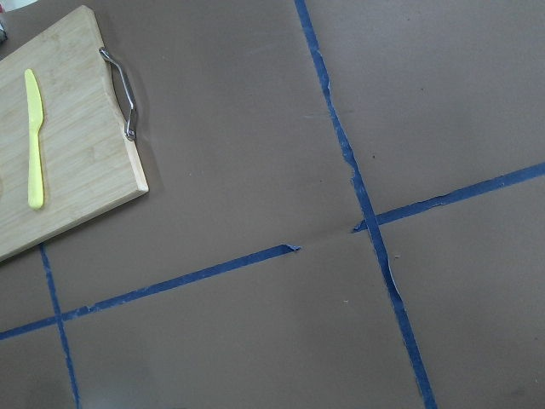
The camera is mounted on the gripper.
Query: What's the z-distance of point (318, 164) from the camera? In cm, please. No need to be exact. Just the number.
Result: 39
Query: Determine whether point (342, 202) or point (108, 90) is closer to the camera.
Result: point (342, 202)
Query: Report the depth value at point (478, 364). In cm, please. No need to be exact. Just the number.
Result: 34
